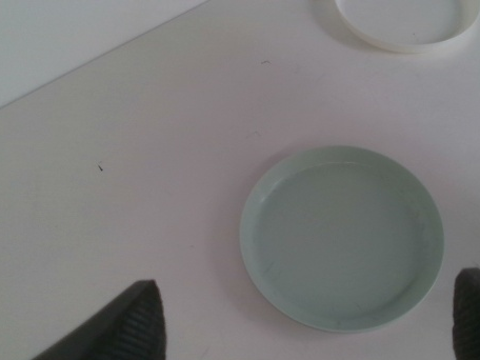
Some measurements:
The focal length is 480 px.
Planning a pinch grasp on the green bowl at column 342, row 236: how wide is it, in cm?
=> 19.3 cm
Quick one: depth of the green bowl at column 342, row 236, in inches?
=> Around 18.3 in.
